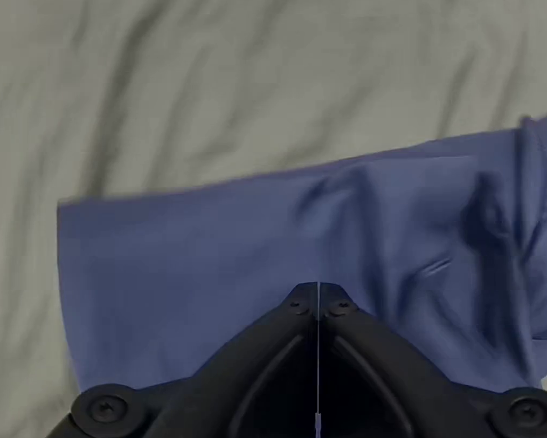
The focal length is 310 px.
Say how far the surface at column 115, row 292 is from the surface at column 284, row 90. Give it in centimetres. Just the number.
15.2
Say how far the surface at column 455, row 184 is from the surface at column 232, row 204. Give it in centimetres. Just the number.
11.9
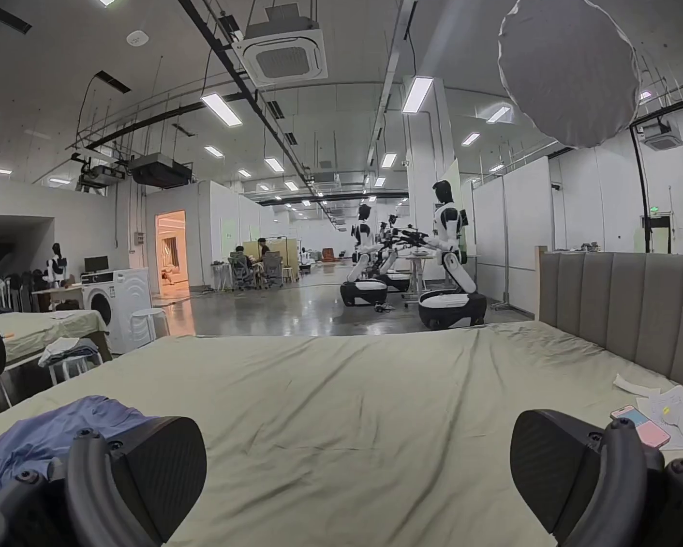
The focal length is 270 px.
Say how far the surface at column 141, row 172 is from the surface at column 462, row 85. Give it in centimetres. Just the number.
870.2
Say how far the surface at column 574, row 314 is from the surface at column 400, row 121. Give it in centimetres. Just the number.
747.3
